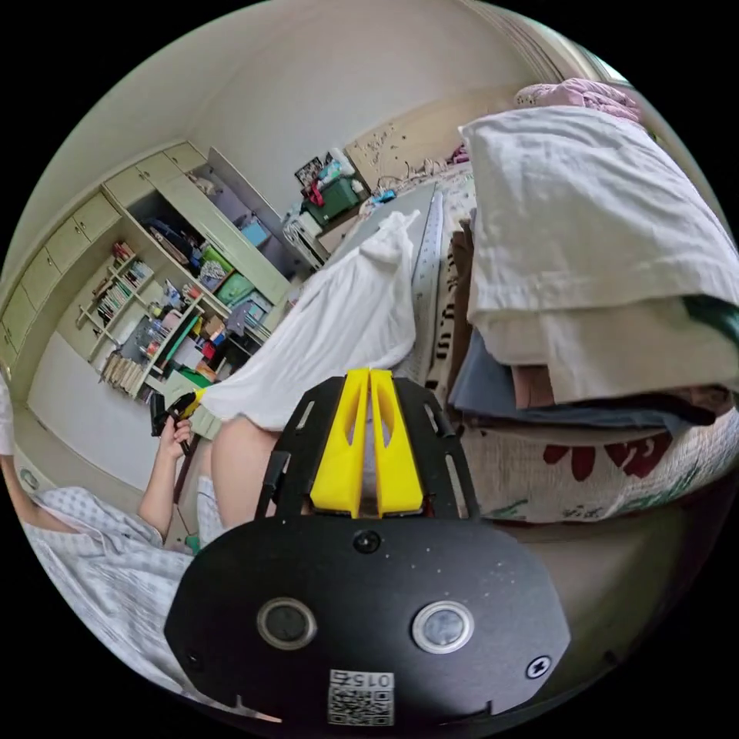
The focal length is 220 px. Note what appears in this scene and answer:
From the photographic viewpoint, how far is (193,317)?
2.196 metres

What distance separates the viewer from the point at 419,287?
555 mm

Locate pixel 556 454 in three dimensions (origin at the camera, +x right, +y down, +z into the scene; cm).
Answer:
(26.3, 10.8, 22.3)

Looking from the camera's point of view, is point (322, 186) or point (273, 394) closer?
point (273, 394)

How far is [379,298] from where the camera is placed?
0.597 meters

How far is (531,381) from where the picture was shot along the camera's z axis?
208 millimetres

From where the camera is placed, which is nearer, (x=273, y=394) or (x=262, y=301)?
(x=273, y=394)

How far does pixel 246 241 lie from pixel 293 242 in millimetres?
875

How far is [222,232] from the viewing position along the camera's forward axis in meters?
2.234

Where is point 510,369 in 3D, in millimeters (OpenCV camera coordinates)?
(195, -10, 257)

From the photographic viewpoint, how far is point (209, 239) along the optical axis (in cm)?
211.4

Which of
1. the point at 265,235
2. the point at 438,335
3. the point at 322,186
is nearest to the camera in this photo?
the point at 438,335

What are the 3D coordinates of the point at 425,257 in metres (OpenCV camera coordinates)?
(0.192, -0.384, 0.635)

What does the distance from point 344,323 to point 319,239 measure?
2.221 metres

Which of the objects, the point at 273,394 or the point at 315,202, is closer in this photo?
the point at 273,394

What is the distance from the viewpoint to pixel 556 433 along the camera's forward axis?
22.6cm

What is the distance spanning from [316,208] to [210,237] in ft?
4.857

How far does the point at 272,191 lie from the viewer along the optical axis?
7.483 feet

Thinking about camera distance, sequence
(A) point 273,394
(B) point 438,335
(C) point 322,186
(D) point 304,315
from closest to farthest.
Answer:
1. (B) point 438,335
2. (A) point 273,394
3. (D) point 304,315
4. (C) point 322,186

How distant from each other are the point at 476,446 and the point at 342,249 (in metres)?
1.397

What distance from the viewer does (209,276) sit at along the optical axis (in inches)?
87.56

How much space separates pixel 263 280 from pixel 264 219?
107.9cm

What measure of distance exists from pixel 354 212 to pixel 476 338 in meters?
2.423
